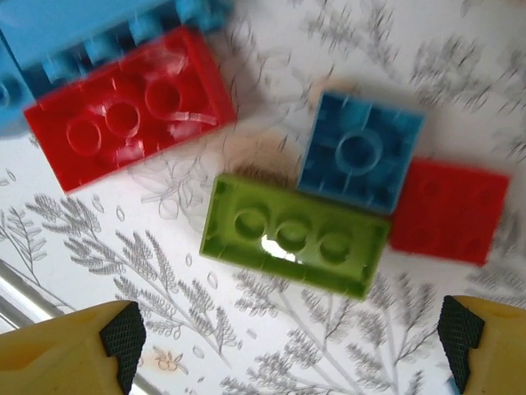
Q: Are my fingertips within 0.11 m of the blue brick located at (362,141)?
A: Yes
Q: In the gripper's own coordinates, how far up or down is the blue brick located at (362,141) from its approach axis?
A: The gripper's vertical error to the blue brick located at (362,141), expressed in its own frame, is 0.037 m up.
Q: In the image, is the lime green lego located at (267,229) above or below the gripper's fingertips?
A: In the image, the lime green lego located at (267,229) is above the gripper's fingertips.
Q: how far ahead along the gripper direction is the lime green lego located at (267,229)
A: The along-axis distance from the fingertips to the lime green lego located at (267,229) works out to 0.039 m.
